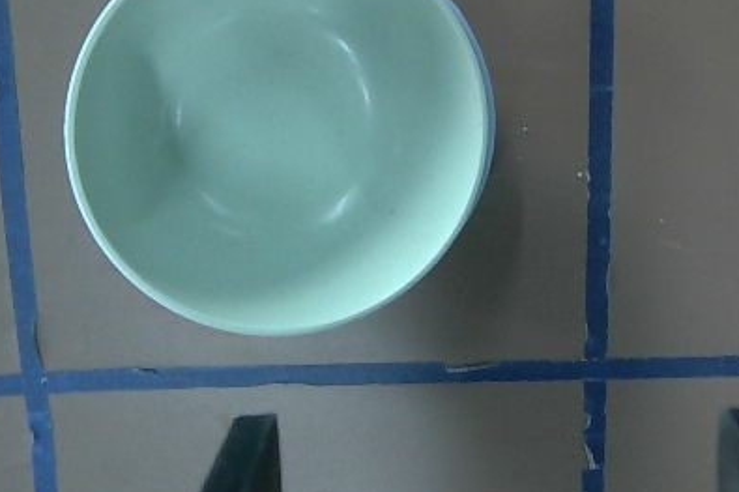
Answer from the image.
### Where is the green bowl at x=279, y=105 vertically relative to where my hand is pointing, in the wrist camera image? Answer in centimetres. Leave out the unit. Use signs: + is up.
4.7

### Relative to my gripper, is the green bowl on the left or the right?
left

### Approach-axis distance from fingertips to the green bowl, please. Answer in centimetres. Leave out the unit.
18.4

